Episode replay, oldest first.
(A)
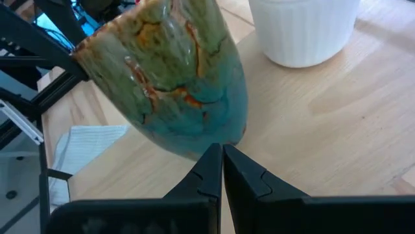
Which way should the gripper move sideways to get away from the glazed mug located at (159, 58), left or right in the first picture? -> Right.
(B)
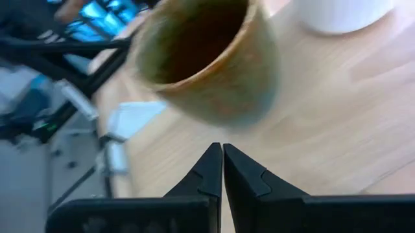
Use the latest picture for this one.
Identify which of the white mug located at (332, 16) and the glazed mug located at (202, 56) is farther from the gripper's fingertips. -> The white mug.
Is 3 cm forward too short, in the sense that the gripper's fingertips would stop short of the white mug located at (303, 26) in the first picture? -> Yes.
